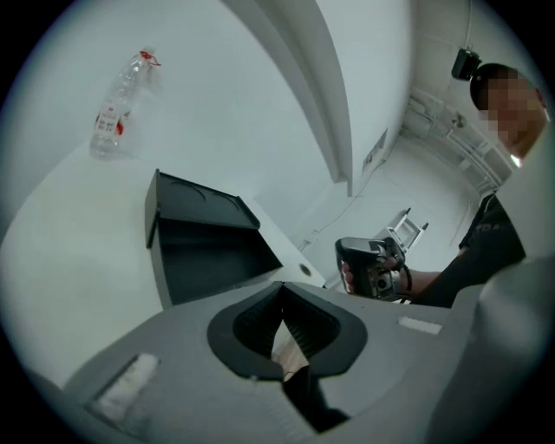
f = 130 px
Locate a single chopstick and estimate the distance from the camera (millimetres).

no single chopstick visible

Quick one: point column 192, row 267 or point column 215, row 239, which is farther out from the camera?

point column 215, row 239

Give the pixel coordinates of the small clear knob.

small clear knob not visible

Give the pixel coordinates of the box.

column 204, row 239

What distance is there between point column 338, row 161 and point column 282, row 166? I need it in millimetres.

around 710 mm

